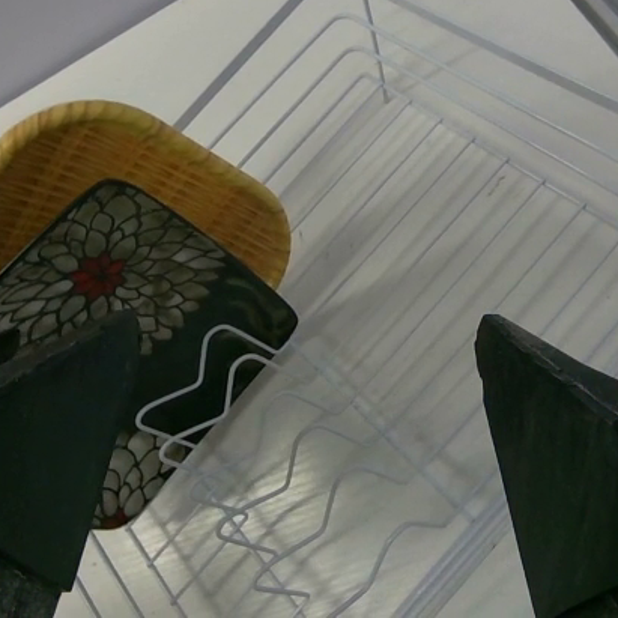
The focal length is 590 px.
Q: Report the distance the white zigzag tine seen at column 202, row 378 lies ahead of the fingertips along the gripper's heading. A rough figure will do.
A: 9 cm
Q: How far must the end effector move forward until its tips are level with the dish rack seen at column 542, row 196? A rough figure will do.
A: 21 cm
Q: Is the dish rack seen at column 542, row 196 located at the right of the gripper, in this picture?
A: yes
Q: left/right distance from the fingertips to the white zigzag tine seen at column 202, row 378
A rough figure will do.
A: left: 7 cm
